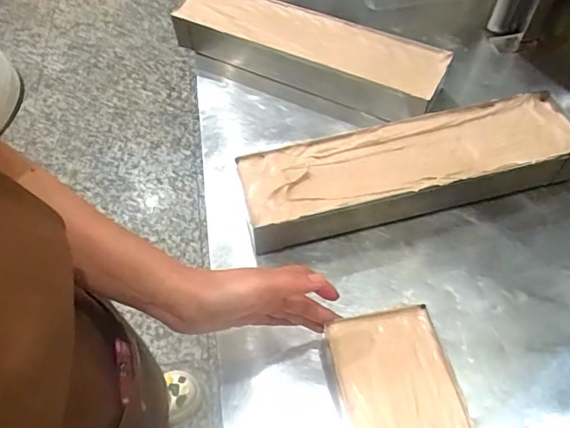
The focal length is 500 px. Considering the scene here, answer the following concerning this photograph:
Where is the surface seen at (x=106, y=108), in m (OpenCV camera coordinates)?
(-0.688, -0.407, 1.841)

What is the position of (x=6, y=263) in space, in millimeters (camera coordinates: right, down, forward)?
(-142, 25, 247)

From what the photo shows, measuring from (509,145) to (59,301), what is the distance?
529 mm

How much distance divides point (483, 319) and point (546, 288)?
0.08 m

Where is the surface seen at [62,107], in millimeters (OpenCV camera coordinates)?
(-866, -414, 1851)

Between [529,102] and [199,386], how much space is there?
3.282 ft

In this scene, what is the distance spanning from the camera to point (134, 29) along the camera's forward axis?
6.895ft

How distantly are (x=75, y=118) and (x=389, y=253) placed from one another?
5.182ft

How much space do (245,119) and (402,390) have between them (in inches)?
16.01

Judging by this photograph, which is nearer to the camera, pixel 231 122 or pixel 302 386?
pixel 302 386

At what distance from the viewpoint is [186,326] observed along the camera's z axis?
398mm

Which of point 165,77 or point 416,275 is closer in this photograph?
point 416,275

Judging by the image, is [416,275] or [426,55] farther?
[426,55]

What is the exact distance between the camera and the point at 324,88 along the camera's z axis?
0.70 m

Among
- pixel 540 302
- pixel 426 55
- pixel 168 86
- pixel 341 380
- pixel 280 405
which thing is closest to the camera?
pixel 341 380

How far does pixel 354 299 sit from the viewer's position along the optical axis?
0.56 meters

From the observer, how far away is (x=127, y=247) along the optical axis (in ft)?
1.25

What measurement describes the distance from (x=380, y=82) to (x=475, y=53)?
257 millimetres

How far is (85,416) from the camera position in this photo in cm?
36.4

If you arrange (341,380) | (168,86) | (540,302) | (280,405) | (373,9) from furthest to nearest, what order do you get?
(168,86), (373,9), (540,302), (280,405), (341,380)

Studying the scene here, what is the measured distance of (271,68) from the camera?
720 mm

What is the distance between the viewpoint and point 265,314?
1.517ft

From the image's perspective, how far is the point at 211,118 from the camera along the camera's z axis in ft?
2.29
